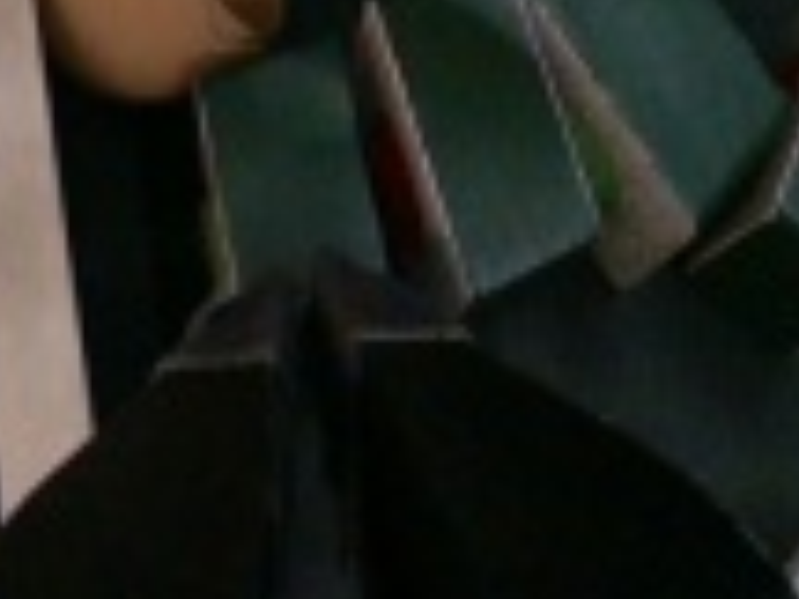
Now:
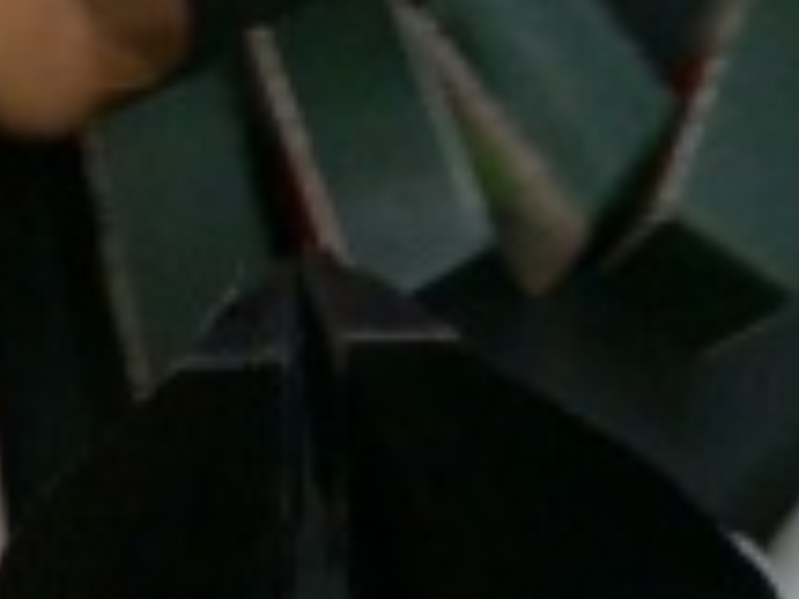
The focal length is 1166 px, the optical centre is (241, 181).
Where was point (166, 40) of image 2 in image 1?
[266, 9]
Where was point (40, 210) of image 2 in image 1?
[126, 172]
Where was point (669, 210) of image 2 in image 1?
[773, 209]
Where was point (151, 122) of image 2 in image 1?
[261, 88]
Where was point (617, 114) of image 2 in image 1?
[727, 111]
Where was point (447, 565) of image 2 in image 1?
on the gripper
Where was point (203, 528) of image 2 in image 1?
on the gripper
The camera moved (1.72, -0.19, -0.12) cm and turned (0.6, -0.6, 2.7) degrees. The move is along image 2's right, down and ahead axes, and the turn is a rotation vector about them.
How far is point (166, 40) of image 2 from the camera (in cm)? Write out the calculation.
In image 1: (266, 9)
Lens distortion: small, but non-square pixels can throw off triangulation
Depth ≈ 19.2 cm
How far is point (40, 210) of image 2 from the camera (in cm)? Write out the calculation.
In image 1: (126, 172)
Lens distortion: small
Without the rotation = (126, 172) rotated by (-0.6, 0.6, -2.7) degrees = (138, 189)
Parallax in x = 138 - 40 = 98 px
Pixels from centre = 138 - 241 = -103 px
Depth = (focal length * move right - pixels from centre * move ahead) / parallax = (1166 * 1.72 - (-103) * (-0.12)) / 98 = (2005.52 - 12.36) / 98 = 1993.16 / 98 = 20.3 cm
